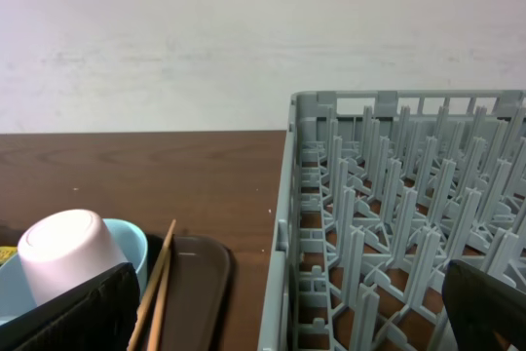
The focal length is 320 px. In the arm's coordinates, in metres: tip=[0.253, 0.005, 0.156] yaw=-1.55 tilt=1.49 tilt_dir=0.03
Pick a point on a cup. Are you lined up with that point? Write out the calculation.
Cup: pixel (68, 249)
Where the gripper would land if lowered vertically: below the image
Gap right in the image ~ -0.161 m
Gap up in the image ~ 0.106 m
Image right, in the arm's axes = (cos(yaw), sin(yaw)) = (cos(-1.55), sin(-1.55)) = (0.021, -1.000)
Image up, in the arm's axes = (-sin(yaw), cos(yaw)) = (1.000, 0.021)
Move = gap right * image right + gap up * image up = -0.161 * (0.021, -1.000) + 0.106 * (1.000, 0.021) = (0.103, 0.163) m
New position = tip + move = (0.253, 0.005) + (0.103, 0.163) = (0.356, 0.168) m
Length of the move = sqrt(0.103**2 + 0.163**2) = 0.193 m
Lined up (within 0.02 m)? 0.193 >= 0.02, so no
